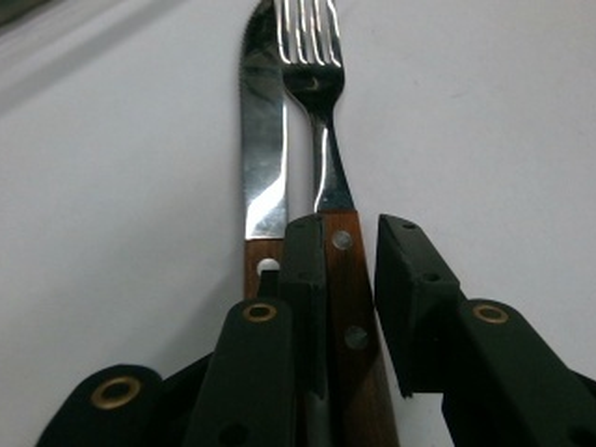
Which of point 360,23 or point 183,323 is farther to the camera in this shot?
point 360,23

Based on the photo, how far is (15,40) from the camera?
0.487ft

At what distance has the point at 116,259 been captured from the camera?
0.12 metres

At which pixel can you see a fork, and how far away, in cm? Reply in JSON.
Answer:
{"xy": [330, 187], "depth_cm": 11.0}

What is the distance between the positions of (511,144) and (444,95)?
30 millimetres

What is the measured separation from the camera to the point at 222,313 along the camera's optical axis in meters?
0.11

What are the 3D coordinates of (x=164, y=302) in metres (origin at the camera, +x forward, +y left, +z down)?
(0.112, 0.036, 0.022)

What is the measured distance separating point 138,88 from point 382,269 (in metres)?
0.11

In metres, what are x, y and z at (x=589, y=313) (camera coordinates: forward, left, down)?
(0.115, -0.086, 0.027)

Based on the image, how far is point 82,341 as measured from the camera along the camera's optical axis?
0.352ft

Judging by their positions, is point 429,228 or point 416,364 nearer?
point 416,364

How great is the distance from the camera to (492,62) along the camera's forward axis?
154mm

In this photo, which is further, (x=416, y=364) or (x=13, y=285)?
(x=13, y=285)

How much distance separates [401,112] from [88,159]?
0.10 metres

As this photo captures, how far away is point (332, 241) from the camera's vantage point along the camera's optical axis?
0.315 ft

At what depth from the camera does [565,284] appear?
118 millimetres

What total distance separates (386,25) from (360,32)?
0.01 meters

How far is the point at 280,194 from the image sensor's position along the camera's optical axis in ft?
0.36
